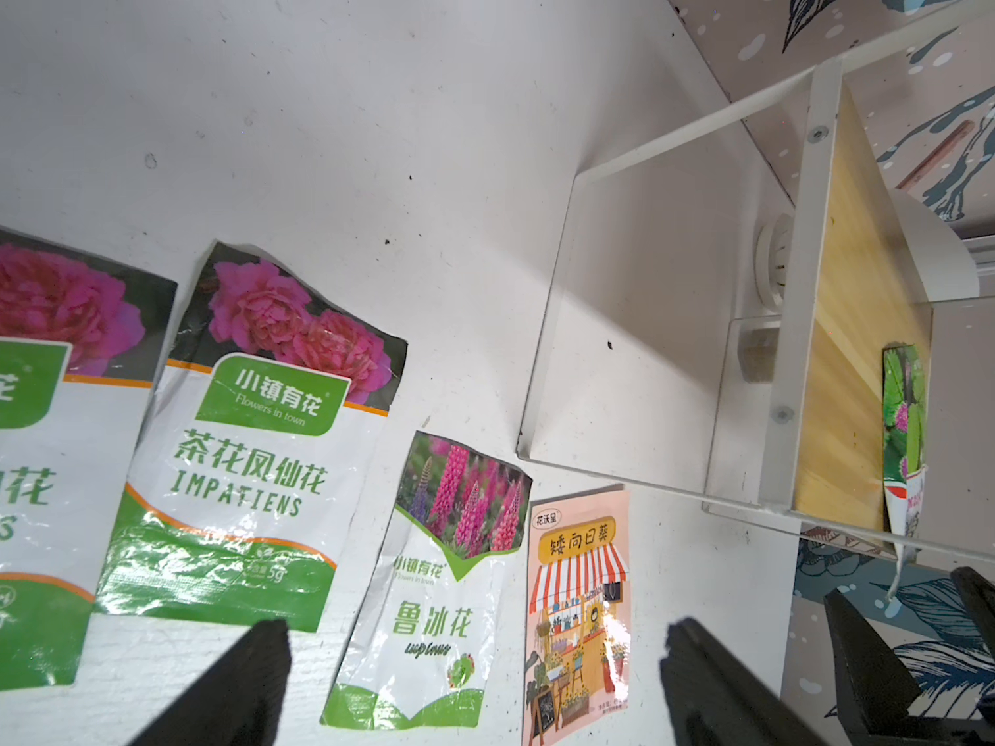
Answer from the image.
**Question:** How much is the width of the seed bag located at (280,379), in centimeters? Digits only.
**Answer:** 9.7

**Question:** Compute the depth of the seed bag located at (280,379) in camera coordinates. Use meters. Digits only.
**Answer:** 0.206

